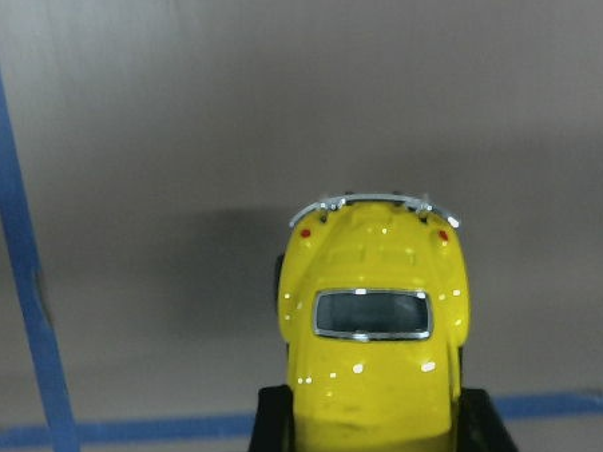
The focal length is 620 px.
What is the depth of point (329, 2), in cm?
18.5
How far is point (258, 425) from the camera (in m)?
0.126
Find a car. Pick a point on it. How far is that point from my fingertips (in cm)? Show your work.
Where the fingertips would meet: pixel (371, 426), depth ≈ 16.0 cm
Car: pixel (375, 305), depth ≈ 13.5 cm
Ahead = object depth − fingertip depth = 13.5 − 16.0 = -2.5 cm
Right of the fingertips ≈ -0.1 cm
Down from the fingertips ≈ -3.6 cm
Total distance = √(ahead² + right² + down²) = √((-2.5)² + (-0.1)² + (-3.6)²) = 4.4 cm
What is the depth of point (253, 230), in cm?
20.3
